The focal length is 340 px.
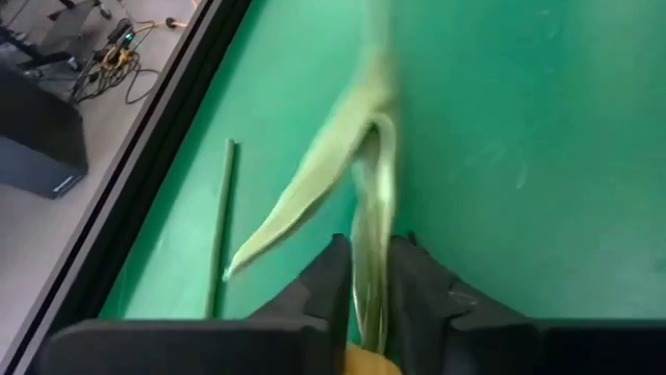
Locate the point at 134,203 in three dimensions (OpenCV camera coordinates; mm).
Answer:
(-98, 6, 164)

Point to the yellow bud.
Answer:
(370, 361)

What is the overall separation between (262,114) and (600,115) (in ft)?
0.435

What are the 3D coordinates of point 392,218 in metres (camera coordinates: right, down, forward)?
(0.018, 0.009, 0.108)

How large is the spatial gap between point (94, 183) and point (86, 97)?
79.1 cm

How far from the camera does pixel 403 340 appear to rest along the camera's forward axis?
8.2 centimetres

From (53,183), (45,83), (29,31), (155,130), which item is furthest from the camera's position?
(29,31)

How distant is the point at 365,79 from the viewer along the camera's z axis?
0.453 ft

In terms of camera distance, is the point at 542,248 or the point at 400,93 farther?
the point at 400,93

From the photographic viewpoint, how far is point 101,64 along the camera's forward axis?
2202mm

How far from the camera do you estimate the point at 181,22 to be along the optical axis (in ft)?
6.695

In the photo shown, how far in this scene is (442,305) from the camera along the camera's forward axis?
0.062m

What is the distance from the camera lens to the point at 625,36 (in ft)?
0.358

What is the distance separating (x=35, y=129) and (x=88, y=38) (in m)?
1.196

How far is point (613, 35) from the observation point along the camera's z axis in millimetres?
111

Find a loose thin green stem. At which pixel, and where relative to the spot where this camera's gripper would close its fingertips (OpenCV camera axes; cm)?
(222, 225), offset (-5.9, -0.4, 3.5)

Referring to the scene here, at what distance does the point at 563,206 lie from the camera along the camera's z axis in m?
0.096

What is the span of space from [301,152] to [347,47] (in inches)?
2.28

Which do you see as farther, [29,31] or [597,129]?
[29,31]
